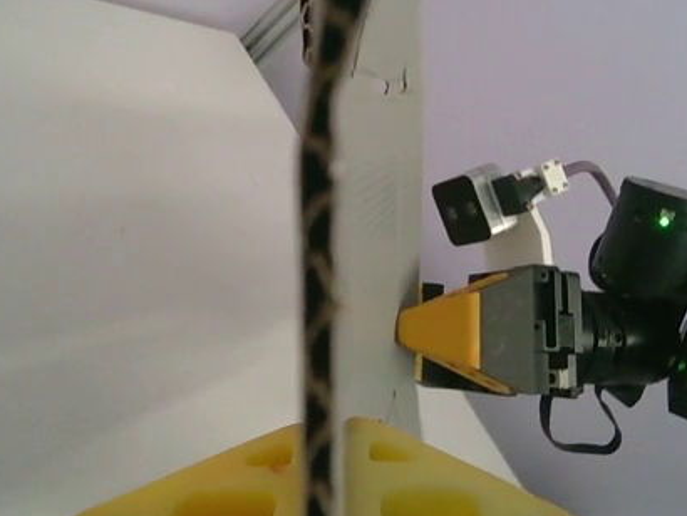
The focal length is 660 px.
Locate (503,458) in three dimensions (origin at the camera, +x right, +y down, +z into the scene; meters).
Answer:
(0.178, 0.222, 0.753)

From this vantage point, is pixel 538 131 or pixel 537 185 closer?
pixel 537 185

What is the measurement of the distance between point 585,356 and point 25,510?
287 millimetres

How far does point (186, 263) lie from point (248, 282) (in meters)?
0.07

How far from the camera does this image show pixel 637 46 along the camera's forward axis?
0.65 meters

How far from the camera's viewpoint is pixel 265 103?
796 mm

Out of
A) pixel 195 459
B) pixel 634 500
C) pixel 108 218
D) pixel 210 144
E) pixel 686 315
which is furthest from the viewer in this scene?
pixel 634 500

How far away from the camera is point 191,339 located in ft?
1.59

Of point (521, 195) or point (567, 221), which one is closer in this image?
point (521, 195)

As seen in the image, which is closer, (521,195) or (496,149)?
(521,195)

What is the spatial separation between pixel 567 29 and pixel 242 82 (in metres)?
0.37

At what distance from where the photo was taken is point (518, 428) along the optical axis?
2.483 ft

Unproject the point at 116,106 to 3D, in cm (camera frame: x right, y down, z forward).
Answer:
(-20.1, -13.4, 56.7)

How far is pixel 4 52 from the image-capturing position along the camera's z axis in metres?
0.49

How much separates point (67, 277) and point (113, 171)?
122mm

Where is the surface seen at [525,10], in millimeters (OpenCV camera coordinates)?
(193, -262, 686)

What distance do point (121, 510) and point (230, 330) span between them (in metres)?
0.46

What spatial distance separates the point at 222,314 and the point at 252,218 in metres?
0.14

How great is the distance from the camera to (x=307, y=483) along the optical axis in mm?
74

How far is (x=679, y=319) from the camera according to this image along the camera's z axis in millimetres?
346

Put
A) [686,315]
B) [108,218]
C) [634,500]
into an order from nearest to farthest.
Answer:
[686,315] < [108,218] < [634,500]

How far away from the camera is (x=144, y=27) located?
26.80 inches

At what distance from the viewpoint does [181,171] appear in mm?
589
